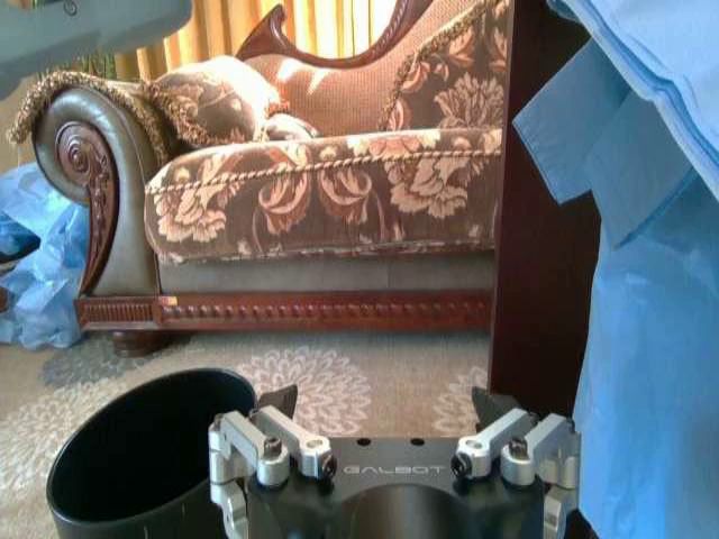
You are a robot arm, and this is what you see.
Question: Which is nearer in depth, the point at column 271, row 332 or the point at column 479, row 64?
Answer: the point at column 271, row 332

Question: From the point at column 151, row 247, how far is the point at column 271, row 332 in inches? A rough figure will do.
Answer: approx. 16 in

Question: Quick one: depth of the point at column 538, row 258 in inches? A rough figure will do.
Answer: approx. 24 in

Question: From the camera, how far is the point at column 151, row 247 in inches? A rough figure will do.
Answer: approx. 41 in

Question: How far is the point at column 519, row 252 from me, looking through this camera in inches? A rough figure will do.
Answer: approx. 24 in

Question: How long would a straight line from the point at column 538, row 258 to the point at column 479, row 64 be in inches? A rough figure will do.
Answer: approx. 40 in

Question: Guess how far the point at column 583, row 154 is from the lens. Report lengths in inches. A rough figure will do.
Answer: approx. 10 in

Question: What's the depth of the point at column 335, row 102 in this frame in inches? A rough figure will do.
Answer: approx. 66 in

